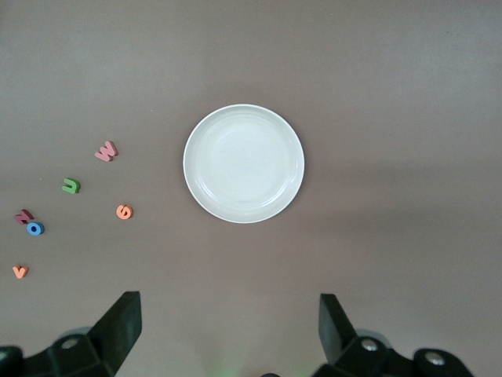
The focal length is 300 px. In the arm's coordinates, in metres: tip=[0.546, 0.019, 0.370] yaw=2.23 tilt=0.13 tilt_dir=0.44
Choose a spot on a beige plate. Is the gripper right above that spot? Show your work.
Beige plate: at (244, 162)
Where the gripper would land: (250, 172)
Offset right in the image ≈ -0.011 m
Offset up in the image ≈ 0.017 m
Image right, in the arm's axes = (cos(yaw), sin(yaw)) = (cos(2.23), sin(2.23)) = (-0.612, 0.790)
Image up, in the arm's axes = (-sin(yaw), cos(yaw)) = (-0.790, -0.612)
Move = offset right × image right + offset up × image up = -0.011 × (-0.612, 0.790) + 0.017 × (-0.790, -0.612) = (-0.007, -0.019) m
New position = tip + move = (0.546, 0.019) + (-0.007, -0.019) = (0.539, 0.000) m
Length of the move = √((-0.007)² + (-0.019)²) = 0.02025 m
Lined up (within 0.02 m)? 0.02025 ≥ 0.02, so no
